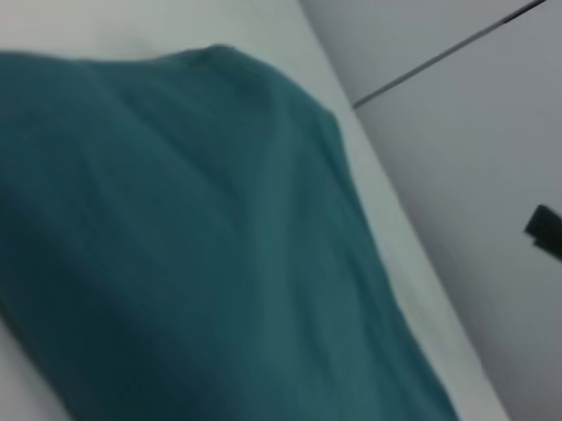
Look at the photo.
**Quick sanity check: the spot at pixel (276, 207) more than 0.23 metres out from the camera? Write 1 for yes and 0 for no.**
1

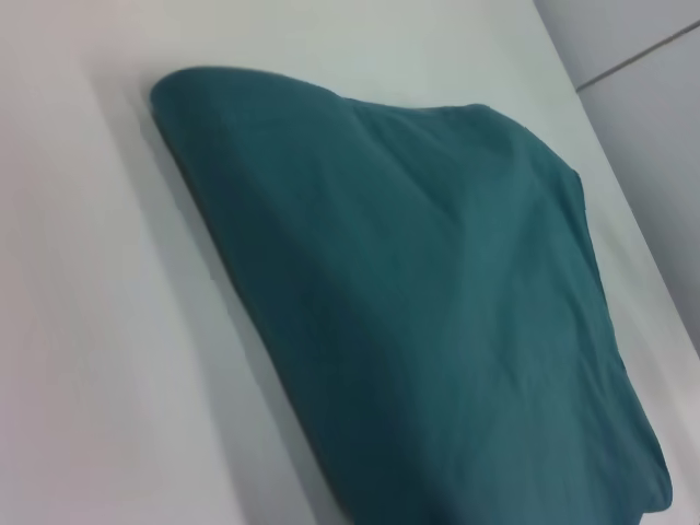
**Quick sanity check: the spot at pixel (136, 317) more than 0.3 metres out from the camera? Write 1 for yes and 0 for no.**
0

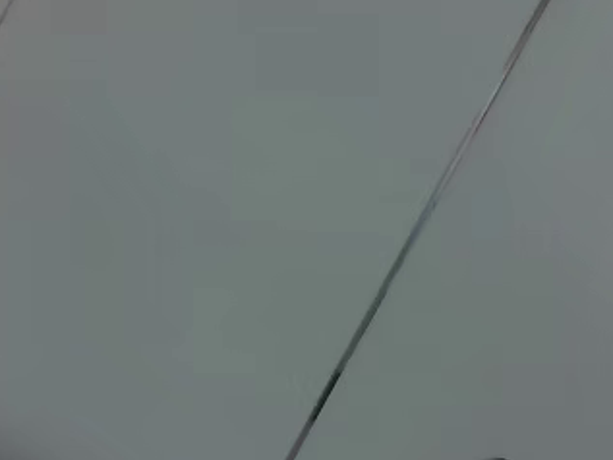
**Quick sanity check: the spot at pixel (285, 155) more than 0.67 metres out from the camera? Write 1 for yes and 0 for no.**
1

